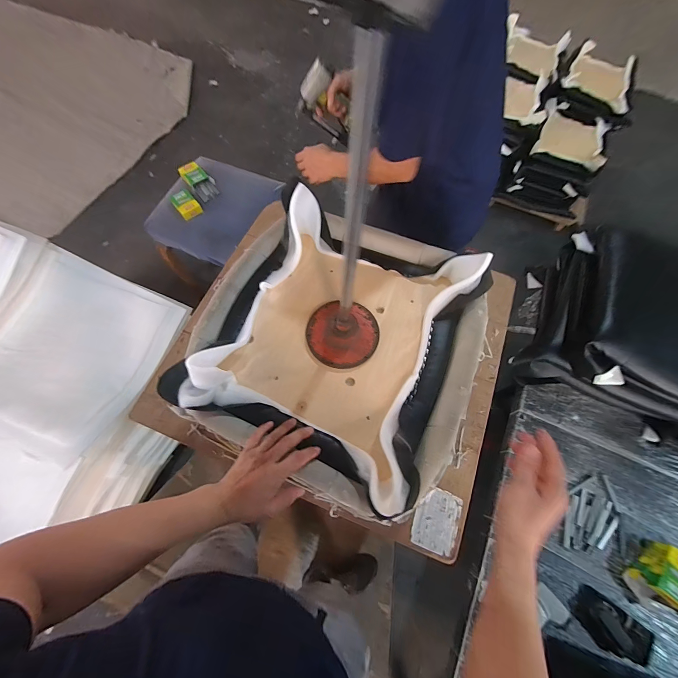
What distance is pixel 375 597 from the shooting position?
1118mm

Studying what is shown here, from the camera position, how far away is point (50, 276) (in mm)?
1153

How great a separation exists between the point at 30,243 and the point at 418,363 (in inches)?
54.68

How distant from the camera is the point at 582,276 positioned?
88.5cm

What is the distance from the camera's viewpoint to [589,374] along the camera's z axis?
73.9 centimetres

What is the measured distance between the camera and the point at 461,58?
47.7cm

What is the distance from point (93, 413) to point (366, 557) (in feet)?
3.494

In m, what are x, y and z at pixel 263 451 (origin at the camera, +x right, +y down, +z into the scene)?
(-0.124, 0.184, 0.516)

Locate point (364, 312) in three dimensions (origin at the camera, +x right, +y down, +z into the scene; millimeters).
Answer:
(54, -55, 657)

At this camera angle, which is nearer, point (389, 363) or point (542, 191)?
point (389, 363)

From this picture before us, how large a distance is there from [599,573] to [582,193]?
1.976 meters

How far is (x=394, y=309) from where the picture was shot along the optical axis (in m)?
0.673

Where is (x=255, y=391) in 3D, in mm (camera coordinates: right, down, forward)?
(-156, 99, 592)

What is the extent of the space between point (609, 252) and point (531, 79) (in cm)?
169.6

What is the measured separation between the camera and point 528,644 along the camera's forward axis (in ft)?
1.145

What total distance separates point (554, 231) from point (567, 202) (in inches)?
7.00

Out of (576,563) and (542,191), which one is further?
(542,191)

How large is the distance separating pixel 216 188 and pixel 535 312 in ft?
4.179

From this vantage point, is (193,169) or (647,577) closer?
(647,577)

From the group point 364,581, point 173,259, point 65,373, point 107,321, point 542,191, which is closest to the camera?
point 65,373

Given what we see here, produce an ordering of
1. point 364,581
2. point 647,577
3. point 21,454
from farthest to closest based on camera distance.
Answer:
point 364,581, point 21,454, point 647,577

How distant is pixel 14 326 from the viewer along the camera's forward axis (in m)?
1.064

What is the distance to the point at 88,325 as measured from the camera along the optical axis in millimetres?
1203
